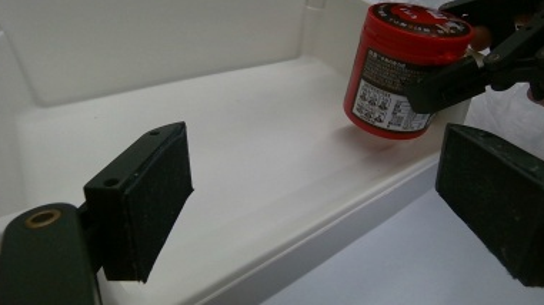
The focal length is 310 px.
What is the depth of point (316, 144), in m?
0.244
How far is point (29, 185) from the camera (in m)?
0.172
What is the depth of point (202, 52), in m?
0.283
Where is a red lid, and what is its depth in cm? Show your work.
Pixel: (420, 33)
Opposite edges: (366, 22), (467, 45)
Apparent span = sqrt((467 - 366)^2 + (45 - 22)^2) = 104 px
Actual span: about 5.8 cm
Distance from the camera = focal length * actual span / apparent span = 310 * 5.8 / 104 = 17.3 cm
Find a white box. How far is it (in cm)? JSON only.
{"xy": [114, 59], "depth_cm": 24.2}
